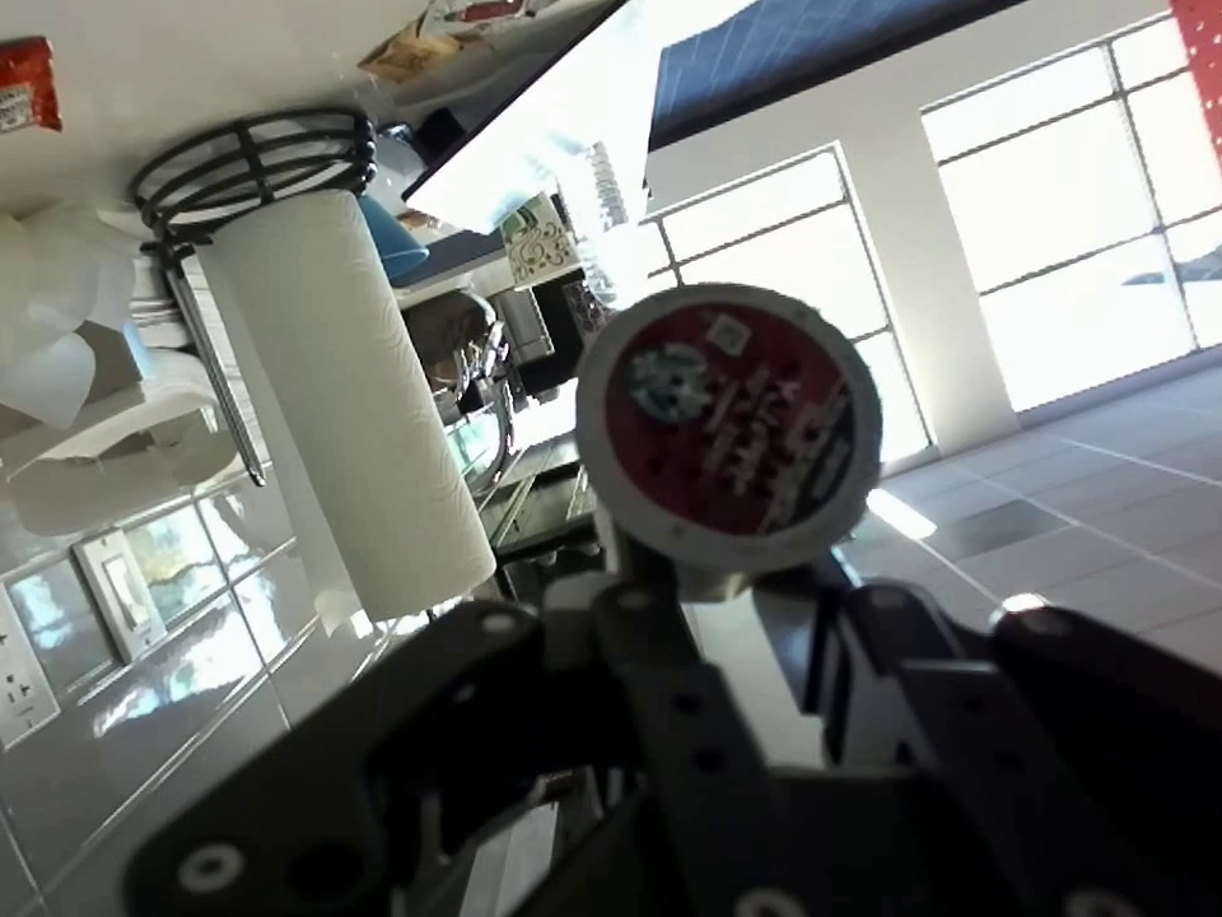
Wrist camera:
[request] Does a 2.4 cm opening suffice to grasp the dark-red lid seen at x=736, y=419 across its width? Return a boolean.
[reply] false
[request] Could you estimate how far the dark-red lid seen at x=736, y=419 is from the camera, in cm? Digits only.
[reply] 14
